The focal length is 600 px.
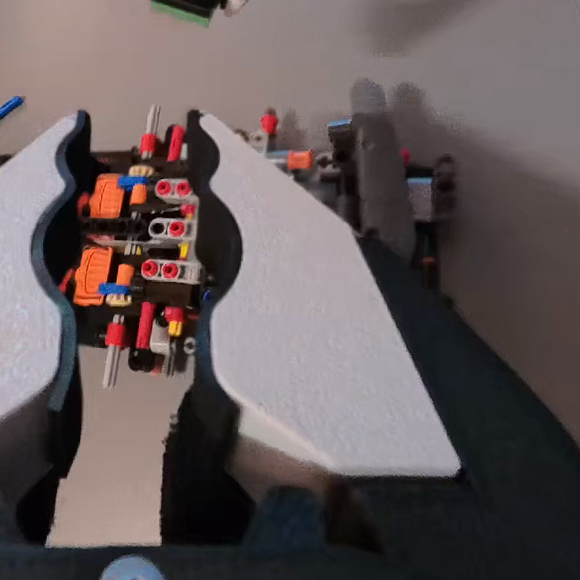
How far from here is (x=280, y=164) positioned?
0.225m

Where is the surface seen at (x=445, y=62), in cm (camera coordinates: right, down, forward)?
(5.9, -9.2, 24.8)

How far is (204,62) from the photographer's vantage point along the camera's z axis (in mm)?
271

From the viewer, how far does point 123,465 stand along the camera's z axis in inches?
9.49

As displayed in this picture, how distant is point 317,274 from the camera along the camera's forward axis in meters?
0.092

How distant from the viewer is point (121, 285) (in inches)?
8.93

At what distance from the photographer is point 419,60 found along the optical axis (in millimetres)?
250

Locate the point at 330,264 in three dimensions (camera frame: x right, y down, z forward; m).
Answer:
(0.005, -0.005, 0.094)

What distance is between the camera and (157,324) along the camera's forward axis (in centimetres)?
22.8

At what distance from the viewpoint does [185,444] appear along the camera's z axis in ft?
0.761

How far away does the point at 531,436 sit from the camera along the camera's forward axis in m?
0.078
